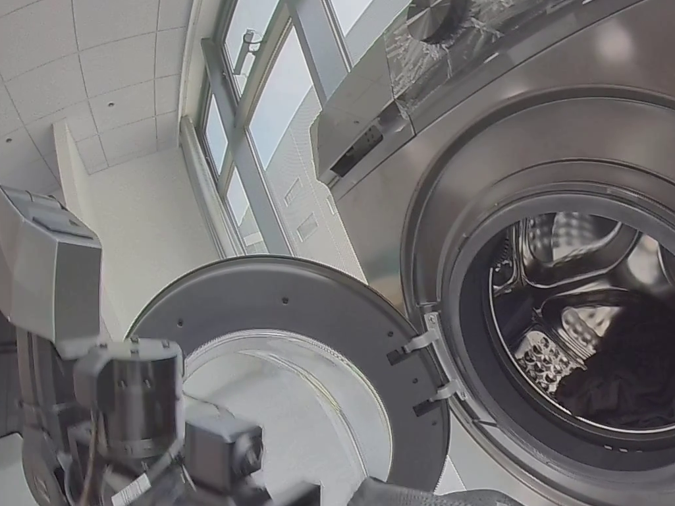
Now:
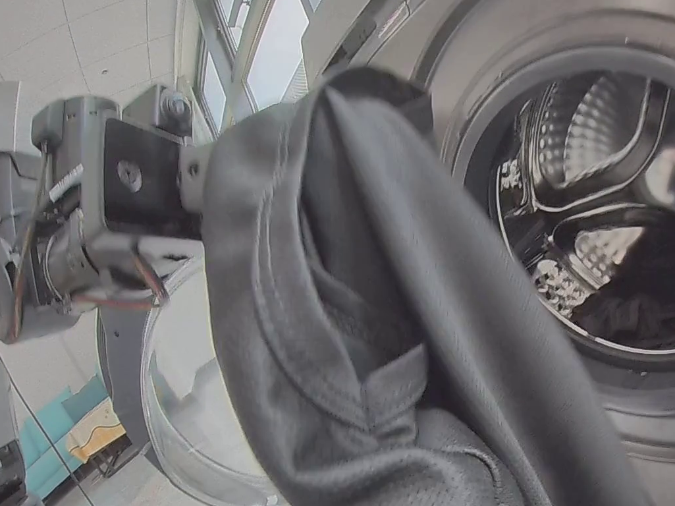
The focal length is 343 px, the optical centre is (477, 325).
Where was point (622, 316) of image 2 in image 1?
[603, 396]
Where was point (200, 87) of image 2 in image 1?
[202, 127]
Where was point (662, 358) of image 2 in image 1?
[638, 438]
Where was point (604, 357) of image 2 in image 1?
[586, 435]
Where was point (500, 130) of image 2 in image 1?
[495, 245]
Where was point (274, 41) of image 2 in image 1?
[276, 86]
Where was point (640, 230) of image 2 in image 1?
[621, 308]
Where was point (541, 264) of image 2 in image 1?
[530, 335]
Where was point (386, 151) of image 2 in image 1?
moved
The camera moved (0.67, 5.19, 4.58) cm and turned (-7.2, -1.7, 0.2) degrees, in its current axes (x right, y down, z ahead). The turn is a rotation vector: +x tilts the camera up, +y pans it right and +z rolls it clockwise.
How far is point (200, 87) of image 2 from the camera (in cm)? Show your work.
Match in image 1: (202, 127)
Lens distortion: too large to triangulate
Estimated depth ~ 249.0 cm
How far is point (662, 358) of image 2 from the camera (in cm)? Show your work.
Match in image 1: (638, 438)
Lens distortion: too large to triangulate
Estimated depth ~ 34.7 cm
